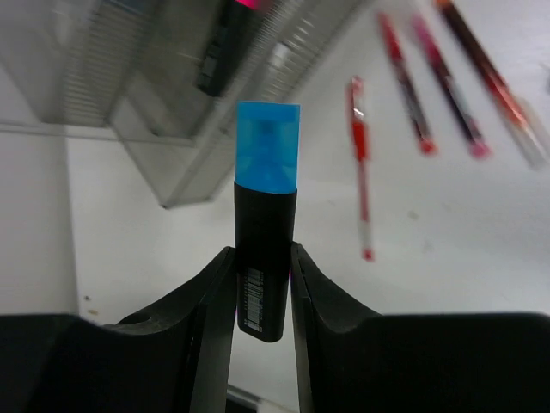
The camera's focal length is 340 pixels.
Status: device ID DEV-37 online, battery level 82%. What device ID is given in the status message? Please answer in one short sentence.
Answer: The device ID is DEV-37.
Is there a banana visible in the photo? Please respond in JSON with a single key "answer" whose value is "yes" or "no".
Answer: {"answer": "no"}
Looking at this photo, would you say the surface at (461, 90) is nearer to the camera than the blue-capped marker located at (267, 215)? Reply YES or NO.
Answer: NO
Between the surface at (469, 89) and the surface at (461, 90), what's the distance?
Answer: 0.5 centimetres
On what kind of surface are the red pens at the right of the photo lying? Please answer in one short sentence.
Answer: The red pens are lying on a white surface.
Check whether the distance from the camera to the surface at (465, 298) is below 62 centimetres. Reply YES or NO.
Answer: YES
Give an estimate of the distance between the surface at (515, 285) and the blue-capped marker located at (267, 215).
Answer: 20.2 centimetres
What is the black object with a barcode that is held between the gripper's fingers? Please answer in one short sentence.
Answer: It is a marker.
